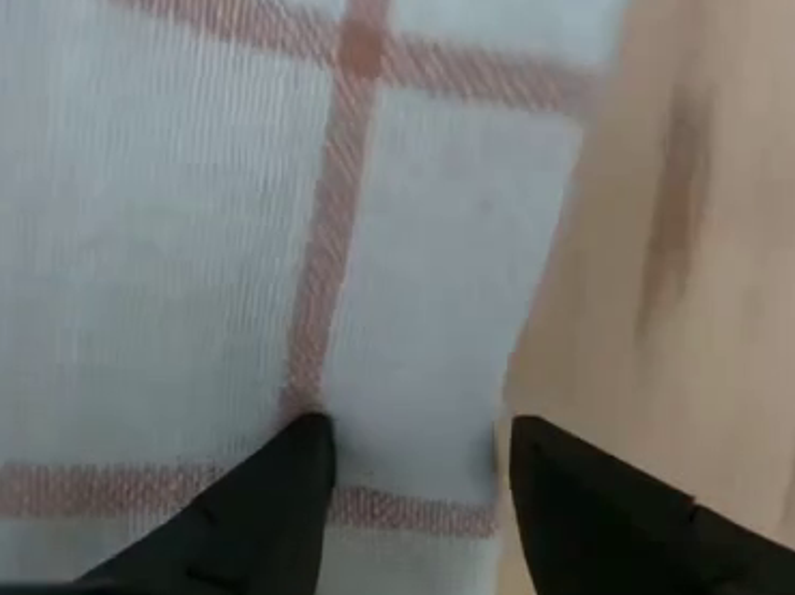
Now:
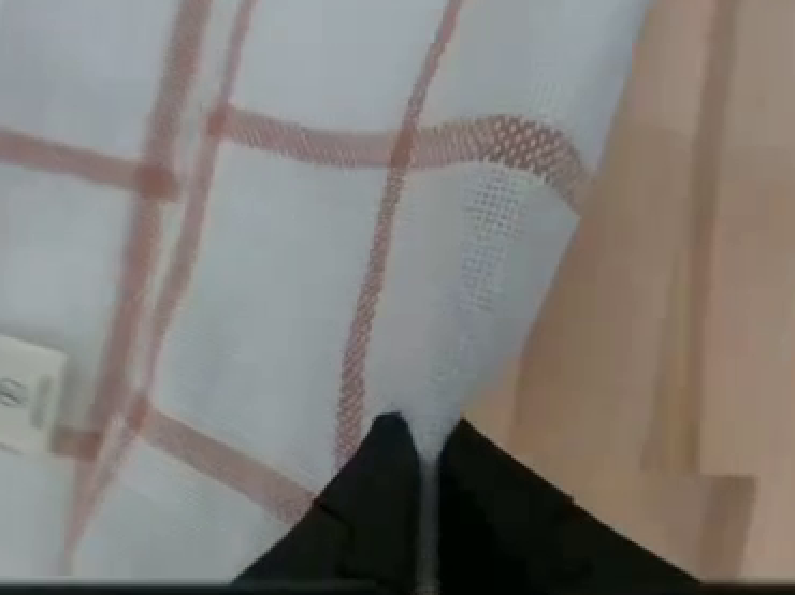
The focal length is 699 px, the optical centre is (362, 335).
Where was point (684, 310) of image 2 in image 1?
out of view
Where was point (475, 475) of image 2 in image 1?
on the gripper
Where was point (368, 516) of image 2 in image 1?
on the gripper
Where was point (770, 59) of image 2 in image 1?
out of view
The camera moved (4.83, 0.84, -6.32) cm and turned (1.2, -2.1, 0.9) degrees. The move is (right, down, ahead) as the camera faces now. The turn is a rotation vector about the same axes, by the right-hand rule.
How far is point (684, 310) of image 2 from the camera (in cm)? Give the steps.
In image 1: out of view, so can't triangulate
Depth ≈ 20.6 cm
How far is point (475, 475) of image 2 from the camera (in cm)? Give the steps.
In image 1: it moves with the camera, so can't triangulate
Depth ≈ 8.3 cm
